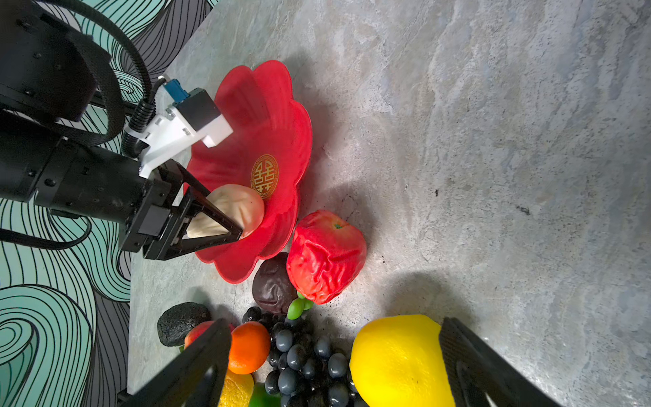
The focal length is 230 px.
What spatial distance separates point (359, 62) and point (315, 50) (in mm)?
76

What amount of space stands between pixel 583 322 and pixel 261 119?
1.216ft

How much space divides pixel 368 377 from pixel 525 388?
0.403ft

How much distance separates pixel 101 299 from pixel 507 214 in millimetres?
854

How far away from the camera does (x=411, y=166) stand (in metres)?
0.212

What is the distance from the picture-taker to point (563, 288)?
0.489 feet

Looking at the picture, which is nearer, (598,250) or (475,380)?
(475,380)

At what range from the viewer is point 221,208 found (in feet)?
0.873

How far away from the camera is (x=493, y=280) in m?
0.170

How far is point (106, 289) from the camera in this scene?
587 millimetres

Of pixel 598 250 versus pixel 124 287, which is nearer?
pixel 598 250

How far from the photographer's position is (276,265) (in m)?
0.229

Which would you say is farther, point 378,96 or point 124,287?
point 124,287

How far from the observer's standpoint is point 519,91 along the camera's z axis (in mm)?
172

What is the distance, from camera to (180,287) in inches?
17.29

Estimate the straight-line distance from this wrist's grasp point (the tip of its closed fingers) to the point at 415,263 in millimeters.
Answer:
130

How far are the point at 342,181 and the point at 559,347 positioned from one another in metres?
0.204

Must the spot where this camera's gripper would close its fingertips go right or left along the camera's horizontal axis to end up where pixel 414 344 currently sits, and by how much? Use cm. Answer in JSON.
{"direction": "right", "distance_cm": 5.2}

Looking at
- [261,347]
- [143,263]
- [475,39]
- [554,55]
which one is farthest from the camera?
[143,263]

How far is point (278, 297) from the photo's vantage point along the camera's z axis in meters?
0.222

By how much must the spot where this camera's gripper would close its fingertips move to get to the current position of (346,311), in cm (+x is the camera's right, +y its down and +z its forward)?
(1.3, 5.7, 14.2)

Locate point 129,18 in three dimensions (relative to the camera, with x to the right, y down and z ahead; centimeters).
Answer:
(-44.1, -36.4, 48.9)

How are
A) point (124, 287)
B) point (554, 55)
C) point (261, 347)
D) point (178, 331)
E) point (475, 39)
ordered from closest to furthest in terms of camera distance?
point (554, 55) < point (475, 39) < point (261, 347) < point (178, 331) < point (124, 287)

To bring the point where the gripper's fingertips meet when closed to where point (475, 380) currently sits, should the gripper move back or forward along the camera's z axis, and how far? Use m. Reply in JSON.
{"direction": "back", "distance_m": 0.020}

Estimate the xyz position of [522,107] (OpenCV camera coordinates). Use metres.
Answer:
(0.139, -0.065, 0.170)

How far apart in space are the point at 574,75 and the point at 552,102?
0.064 feet

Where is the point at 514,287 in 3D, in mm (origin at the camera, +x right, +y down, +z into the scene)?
(128, 58, 163)
